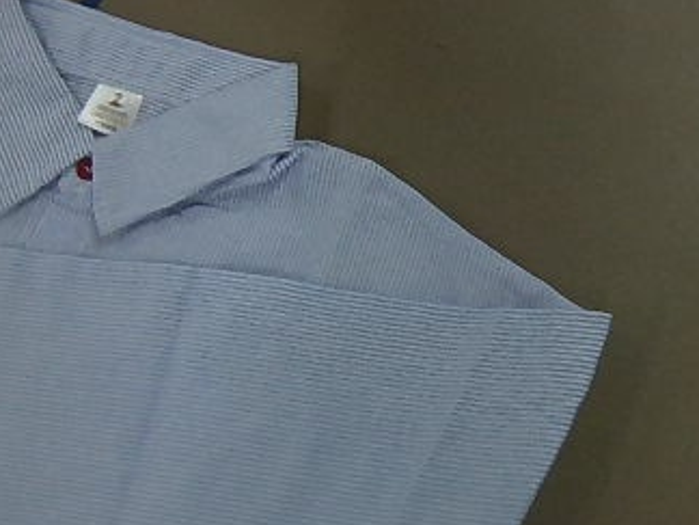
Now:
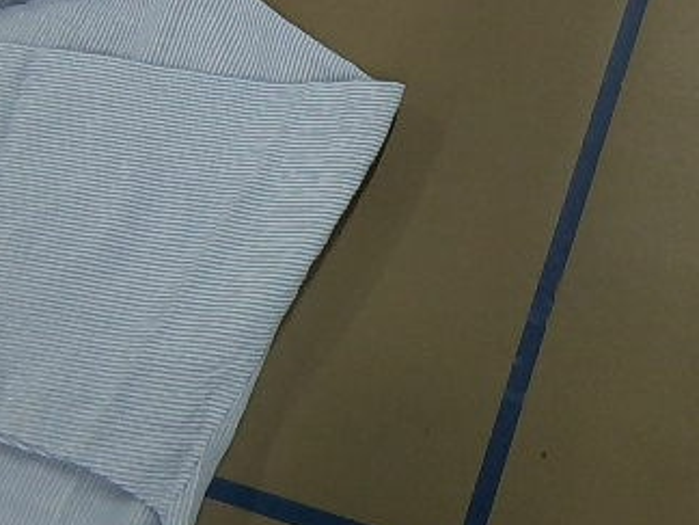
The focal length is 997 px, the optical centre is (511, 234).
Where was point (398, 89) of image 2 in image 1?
[604, 319]
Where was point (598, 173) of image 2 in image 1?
out of view
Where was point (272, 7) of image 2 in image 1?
[452, 218]
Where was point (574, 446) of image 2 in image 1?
out of view
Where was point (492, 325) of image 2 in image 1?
out of view
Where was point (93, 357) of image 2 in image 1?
out of view
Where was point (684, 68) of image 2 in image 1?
out of view
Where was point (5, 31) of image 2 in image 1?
[160, 245]
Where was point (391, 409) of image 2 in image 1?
out of view
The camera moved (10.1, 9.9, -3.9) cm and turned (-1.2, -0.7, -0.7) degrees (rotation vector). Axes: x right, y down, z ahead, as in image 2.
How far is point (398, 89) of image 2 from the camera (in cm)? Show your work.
Match in image 1: (604, 319)
Lens distortion: small
Without the rotation = (604, 319) rotated by (1.2, 0.7, 0.7) degrees = (615, 299)
Disparity in x = 615 - 398 = 217 px
Pixels from centre = 615 - 511 = 104 px
Depth = (focal length × move right - pixels from centre × move ahead) / disparity = (997 × 10.1 - 104 × (-3.9)) / 217 = (10069.7 - (-405.6)) / 217 = 10475.3 / 217 = 48.3 cm
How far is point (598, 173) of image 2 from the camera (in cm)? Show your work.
Match in image 1: out of view, so can't triangulate
Depth by eye ≈ 48.5 cm
